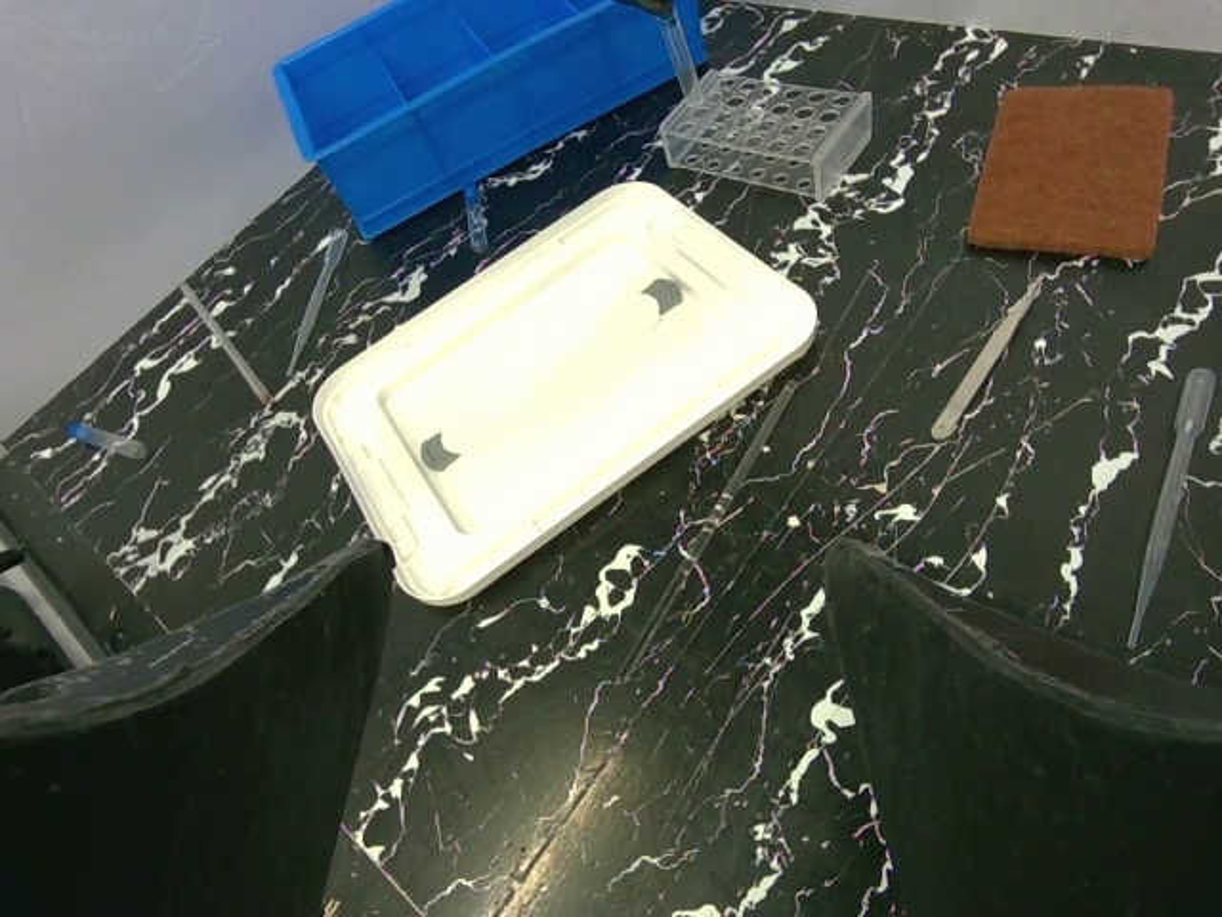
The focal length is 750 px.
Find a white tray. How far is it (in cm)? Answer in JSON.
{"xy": [489, 421], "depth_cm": 48.4}
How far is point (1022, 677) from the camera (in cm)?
8.0
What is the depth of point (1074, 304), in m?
0.422
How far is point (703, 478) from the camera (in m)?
0.424
